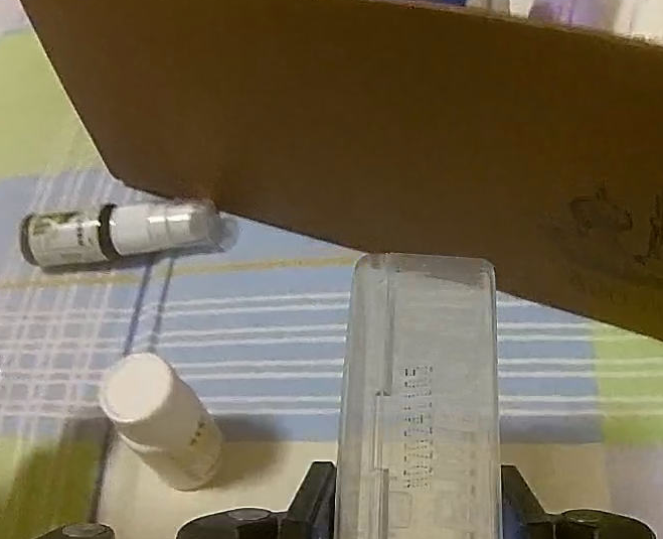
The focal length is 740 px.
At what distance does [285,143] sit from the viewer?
0.256 m

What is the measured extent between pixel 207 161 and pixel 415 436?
7.65 inches

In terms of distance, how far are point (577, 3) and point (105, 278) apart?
25.0 cm

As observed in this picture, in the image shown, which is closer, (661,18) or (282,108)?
(282,108)

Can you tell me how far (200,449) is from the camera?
0.230 metres

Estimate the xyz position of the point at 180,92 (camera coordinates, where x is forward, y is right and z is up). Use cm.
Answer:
(26.2, -5.5, 6.3)

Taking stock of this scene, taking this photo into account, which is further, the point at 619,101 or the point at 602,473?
the point at 602,473

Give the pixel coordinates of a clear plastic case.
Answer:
(421,463)

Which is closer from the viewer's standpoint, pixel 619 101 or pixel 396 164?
pixel 619 101

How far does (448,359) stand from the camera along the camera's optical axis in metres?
0.128

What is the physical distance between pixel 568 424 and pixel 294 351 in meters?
0.099

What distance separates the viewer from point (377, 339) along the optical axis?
0.131m

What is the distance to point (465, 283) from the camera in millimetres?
136

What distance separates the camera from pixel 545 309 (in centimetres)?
25.6

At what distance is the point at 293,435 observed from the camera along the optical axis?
0.812ft

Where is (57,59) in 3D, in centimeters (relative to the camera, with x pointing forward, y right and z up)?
(28.6, -11.3, 8.5)

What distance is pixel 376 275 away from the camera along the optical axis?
13.7 centimetres

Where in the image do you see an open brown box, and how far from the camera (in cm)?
(416, 169), 23.3 cm

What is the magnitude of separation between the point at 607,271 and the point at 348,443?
13.4 cm
